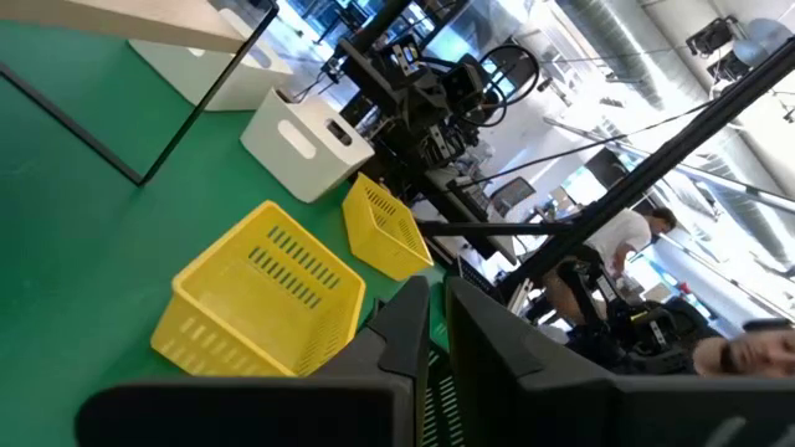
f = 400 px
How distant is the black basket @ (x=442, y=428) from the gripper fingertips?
approximately 271 millimetres
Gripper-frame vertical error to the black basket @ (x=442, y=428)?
217 millimetres down
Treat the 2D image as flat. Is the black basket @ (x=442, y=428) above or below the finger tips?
below
